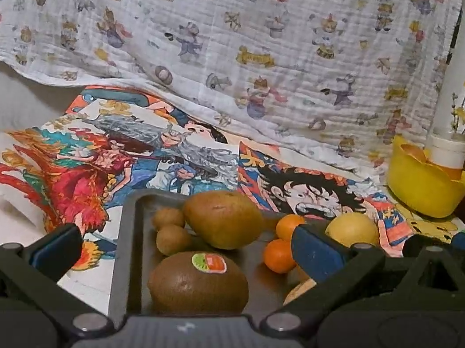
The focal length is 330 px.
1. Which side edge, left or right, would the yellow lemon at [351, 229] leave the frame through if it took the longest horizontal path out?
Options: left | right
left
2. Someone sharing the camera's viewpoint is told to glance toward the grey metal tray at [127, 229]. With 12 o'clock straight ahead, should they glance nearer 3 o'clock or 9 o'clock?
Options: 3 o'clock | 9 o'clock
9 o'clock
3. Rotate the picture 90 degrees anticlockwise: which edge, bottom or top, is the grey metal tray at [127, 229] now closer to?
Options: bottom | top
bottom
